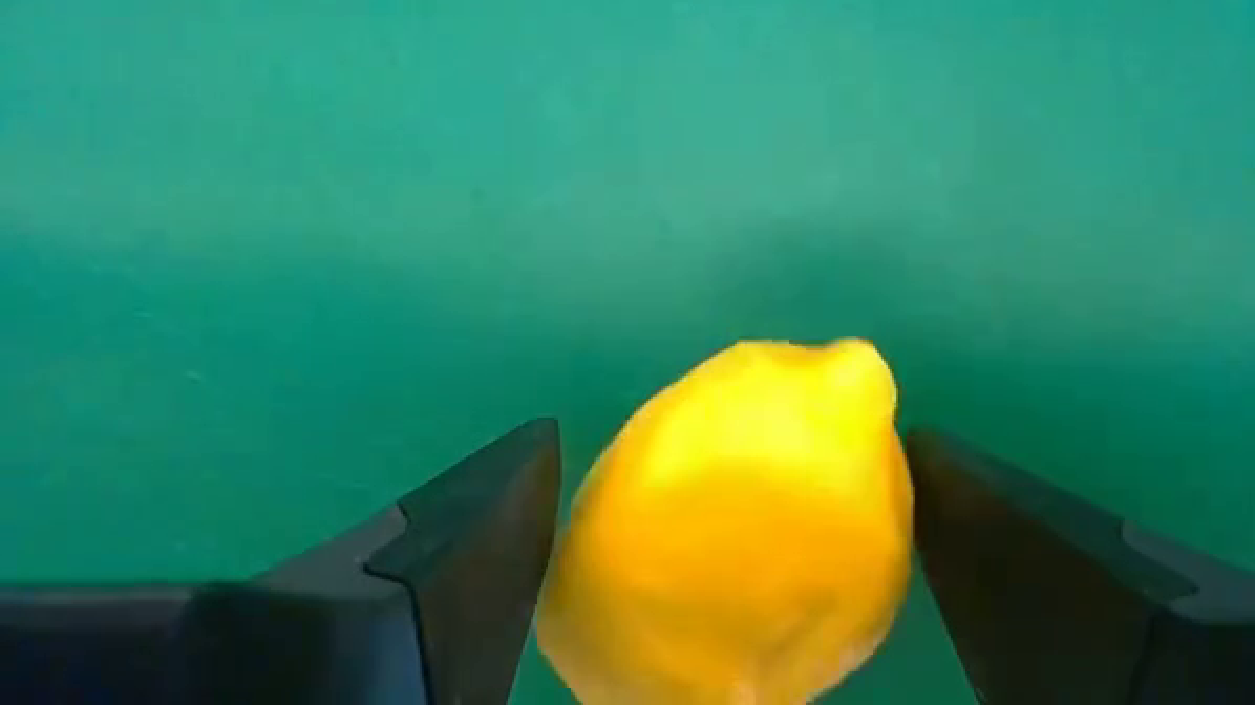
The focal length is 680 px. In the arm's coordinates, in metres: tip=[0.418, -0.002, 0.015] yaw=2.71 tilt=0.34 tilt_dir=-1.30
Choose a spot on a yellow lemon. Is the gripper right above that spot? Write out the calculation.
Yellow lemon: at (735, 519)
Spot straight below the gripper: (741, 445)
Gap right in the image ~ 0.003 m
Gap up in the image ~ -0.002 m
Image right, in the arm's axes = (cos(yaw), sin(yaw)) = (cos(2.71), sin(2.71)) = (-0.908, 0.418)
Image up, in the arm's axes = (-sin(yaw), cos(yaw)) = (-0.418, -0.908)
Move = gap right * image right + gap up * image up = 0.003 * (-0.908, 0.418) + (-0.002) * (-0.418, -0.908) = (-0.002, 0.003) m
New position = tip + move = (0.418, -0.002) + (-0.002, 0.003) = (0.416, 0.001) m
Distance to move = sqrt((-0.002)**2 + 0.003**2) = 0.004 m
Lined up (within 0.02 m)? 0.004 < 0.02, so yes
